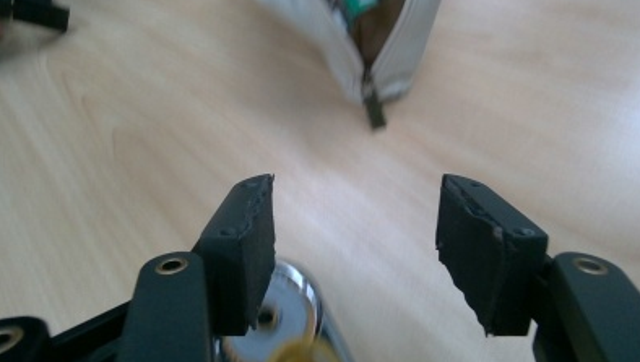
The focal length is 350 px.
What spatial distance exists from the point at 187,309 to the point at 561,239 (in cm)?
16.2

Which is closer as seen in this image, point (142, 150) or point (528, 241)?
point (528, 241)

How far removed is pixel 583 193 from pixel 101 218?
25.4cm

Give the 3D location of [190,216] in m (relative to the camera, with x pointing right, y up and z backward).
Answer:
(-0.070, -0.019, -0.194)

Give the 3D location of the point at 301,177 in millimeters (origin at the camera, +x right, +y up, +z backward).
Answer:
(-10, 2, -197)

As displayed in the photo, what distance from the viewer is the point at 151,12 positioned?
34.0 cm

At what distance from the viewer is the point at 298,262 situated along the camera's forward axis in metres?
0.168

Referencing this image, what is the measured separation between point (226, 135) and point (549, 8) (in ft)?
0.807

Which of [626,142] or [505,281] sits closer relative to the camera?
[505,281]

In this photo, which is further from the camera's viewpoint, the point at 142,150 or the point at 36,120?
the point at 36,120

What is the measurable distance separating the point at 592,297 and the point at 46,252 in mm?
239

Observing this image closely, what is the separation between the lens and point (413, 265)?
158 mm

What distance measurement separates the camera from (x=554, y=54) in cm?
22.2

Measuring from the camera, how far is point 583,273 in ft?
0.205

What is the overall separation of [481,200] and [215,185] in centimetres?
15.6

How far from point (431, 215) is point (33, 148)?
269mm

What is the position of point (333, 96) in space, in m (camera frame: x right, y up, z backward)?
(0.009, 0.055, -0.231)

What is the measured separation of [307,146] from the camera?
0.209 m

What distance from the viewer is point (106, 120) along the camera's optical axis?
25.4 centimetres

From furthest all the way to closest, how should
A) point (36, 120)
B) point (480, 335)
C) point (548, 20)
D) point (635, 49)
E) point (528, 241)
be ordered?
point (36, 120) → point (548, 20) → point (635, 49) → point (480, 335) → point (528, 241)

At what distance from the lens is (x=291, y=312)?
0.479 ft

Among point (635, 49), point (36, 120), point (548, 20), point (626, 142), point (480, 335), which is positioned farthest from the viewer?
point (36, 120)

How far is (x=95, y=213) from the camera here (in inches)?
8.09
